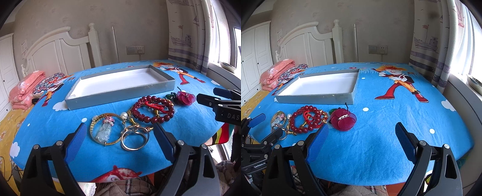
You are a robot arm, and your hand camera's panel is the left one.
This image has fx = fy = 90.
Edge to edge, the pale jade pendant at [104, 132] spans 0.018 meters.
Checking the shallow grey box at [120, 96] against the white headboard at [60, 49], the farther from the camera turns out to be the white headboard.
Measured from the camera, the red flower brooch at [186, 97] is 0.166 meters away.
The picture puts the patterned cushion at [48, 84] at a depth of 0.570 meters.
